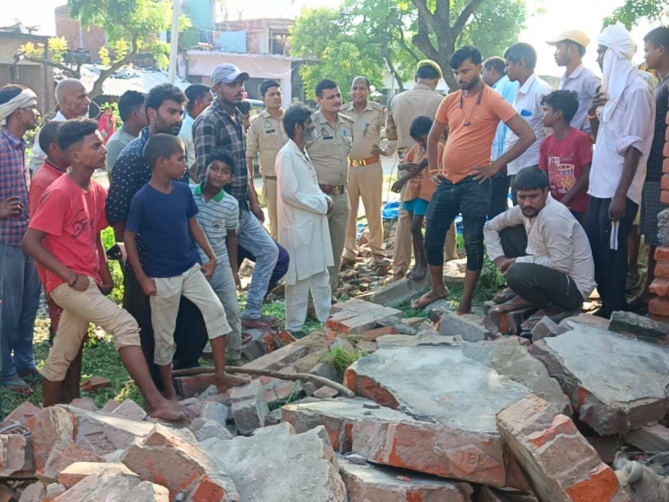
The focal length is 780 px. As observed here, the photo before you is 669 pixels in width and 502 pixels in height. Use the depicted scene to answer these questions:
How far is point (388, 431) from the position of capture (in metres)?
3.32

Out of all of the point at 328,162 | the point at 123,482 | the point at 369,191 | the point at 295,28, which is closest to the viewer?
the point at 123,482

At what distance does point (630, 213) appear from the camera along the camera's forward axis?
5.67 m

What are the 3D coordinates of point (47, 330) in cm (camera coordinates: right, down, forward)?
(-242, 67, 653)

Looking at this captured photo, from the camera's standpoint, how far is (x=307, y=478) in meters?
2.96

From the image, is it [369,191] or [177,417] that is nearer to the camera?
[177,417]

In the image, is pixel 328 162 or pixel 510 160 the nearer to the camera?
pixel 510 160

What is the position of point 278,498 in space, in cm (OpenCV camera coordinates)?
(-21, 92, 289)

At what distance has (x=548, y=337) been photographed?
465 cm

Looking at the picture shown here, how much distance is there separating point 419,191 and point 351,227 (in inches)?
62.7

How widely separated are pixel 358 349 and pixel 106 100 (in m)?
22.9

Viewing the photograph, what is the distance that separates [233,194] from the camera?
6.18 m

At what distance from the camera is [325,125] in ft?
25.3

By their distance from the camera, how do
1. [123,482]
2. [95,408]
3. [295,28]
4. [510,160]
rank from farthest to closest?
1. [295,28]
2. [510,160]
3. [95,408]
4. [123,482]

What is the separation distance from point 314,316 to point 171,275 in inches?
95.7

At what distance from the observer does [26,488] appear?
3.41 meters

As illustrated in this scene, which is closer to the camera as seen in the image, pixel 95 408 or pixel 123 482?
pixel 123 482

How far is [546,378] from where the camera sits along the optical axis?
419 cm

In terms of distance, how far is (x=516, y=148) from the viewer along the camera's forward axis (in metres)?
6.21

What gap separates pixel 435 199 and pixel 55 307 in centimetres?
313

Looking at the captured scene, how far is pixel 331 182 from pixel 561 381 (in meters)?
3.82

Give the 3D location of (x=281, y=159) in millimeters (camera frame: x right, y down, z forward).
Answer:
(-425, -739, 6306)

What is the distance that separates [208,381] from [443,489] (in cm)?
235
